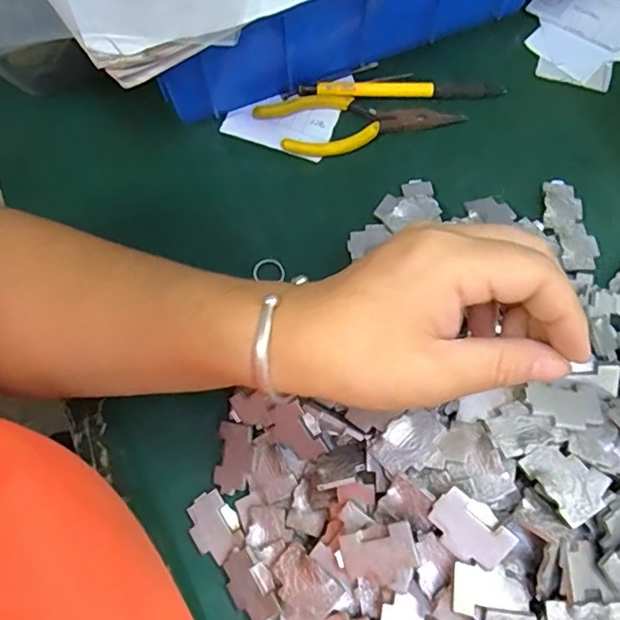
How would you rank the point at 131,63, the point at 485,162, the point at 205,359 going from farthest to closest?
the point at 485,162 → the point at 131,63 → the point at 205,359

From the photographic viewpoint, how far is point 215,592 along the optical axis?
0.292 meters

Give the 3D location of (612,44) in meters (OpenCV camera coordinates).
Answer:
(0.217, -0.190, 0.392)

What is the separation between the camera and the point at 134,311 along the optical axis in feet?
0.758

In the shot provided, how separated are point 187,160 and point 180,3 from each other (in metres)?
0.109

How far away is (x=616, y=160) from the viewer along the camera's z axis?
0.372 metres

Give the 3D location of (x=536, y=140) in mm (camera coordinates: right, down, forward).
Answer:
(156, -117, 375)

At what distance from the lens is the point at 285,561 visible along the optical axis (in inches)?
10.96

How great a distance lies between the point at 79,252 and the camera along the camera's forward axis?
25.2cm

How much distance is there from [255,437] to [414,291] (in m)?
0.156

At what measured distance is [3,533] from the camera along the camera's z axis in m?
0.165

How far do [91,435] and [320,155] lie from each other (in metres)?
0.230

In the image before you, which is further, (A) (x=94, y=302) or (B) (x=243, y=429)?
(B) (x=243, y=429)

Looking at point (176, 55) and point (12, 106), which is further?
point (12, 106)

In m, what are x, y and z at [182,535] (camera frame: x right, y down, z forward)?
(-0.071, 0.125, 0.302)

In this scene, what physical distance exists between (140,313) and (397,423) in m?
0.133

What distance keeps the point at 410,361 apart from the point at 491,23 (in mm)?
323

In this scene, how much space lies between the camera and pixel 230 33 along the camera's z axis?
296mm

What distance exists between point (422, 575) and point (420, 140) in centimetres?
26.9

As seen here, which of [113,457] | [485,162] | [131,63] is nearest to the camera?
[131,63]

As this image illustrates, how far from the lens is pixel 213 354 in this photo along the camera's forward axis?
22.1 cm

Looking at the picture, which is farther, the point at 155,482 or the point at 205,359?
the point at 155,482

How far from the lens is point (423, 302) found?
19.1 cm
